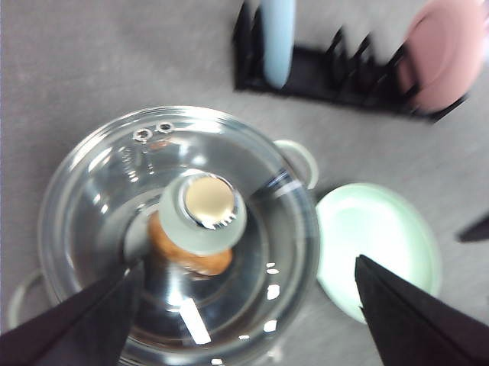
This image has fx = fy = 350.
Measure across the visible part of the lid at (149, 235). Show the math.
Physical size ≈ 24.0 cm
Edge pixels: (39, 235), (318, 235)
Apparent size = 318 - 39 = 279 px
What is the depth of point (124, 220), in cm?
38.6
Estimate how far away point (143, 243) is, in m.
0.387
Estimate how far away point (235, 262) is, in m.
0.414
